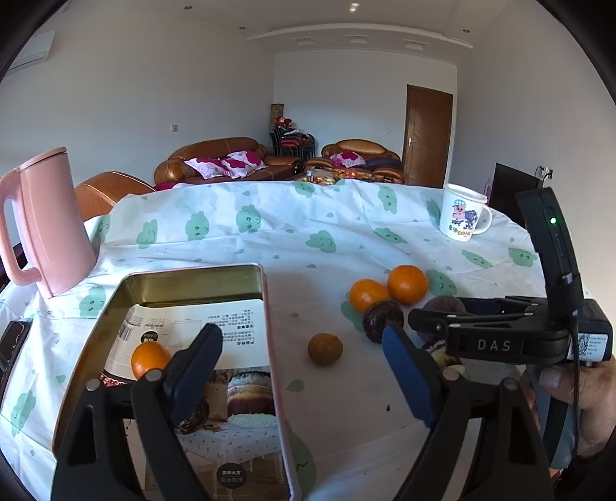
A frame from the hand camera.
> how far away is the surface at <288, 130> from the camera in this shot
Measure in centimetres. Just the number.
383.4
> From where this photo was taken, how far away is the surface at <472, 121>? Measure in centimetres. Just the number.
240.1
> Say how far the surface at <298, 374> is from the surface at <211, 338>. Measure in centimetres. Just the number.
9.9
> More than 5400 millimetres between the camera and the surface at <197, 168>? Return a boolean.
False
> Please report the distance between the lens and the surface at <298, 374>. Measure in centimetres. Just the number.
16.9
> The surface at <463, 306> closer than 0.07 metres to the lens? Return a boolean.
False
